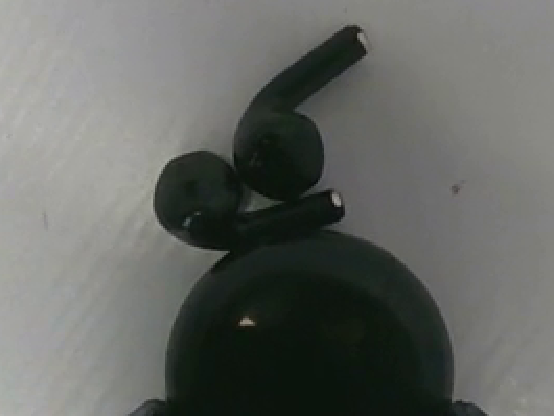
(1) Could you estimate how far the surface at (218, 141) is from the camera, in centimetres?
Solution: Around 15.0 centimetres
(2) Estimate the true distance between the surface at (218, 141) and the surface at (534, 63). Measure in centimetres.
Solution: Around 5.8 centimetres
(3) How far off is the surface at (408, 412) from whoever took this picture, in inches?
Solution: Around 5.2 inches
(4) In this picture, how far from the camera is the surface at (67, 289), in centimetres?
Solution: Around 15.1 centimetres
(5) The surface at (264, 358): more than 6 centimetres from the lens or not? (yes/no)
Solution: Yes
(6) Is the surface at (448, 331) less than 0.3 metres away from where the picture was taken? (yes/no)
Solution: Yes
